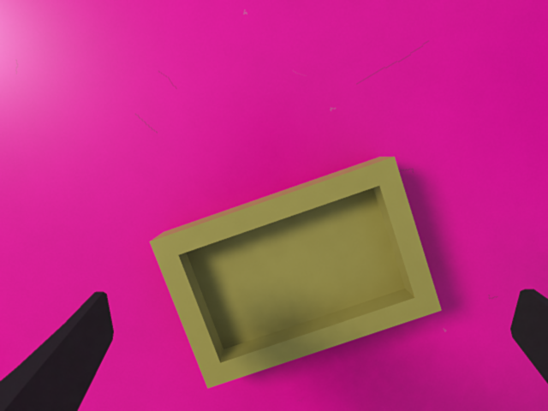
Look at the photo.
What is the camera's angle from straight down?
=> 7°
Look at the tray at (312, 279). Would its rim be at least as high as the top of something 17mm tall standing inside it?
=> no
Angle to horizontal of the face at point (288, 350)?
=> 0°
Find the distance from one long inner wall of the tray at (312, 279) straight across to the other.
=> 39mm
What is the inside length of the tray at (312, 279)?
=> 68mm
